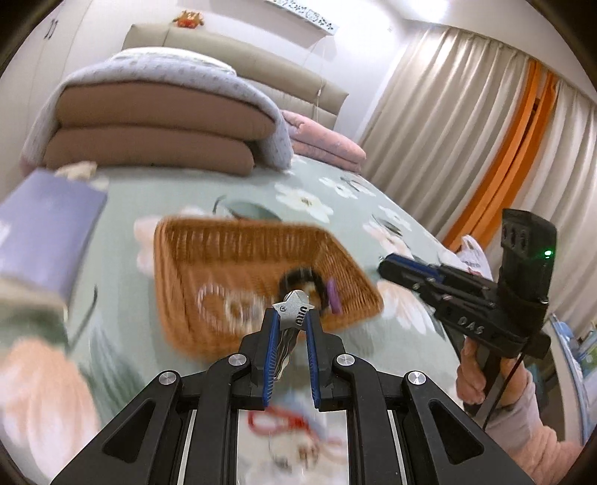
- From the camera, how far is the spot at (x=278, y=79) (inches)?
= 54
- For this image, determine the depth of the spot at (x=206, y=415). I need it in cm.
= 5
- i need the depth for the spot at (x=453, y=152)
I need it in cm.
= 139
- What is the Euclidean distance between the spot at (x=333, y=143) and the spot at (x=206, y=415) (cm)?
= 152
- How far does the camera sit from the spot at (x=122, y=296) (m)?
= 0.22
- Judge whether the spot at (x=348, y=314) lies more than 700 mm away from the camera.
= no
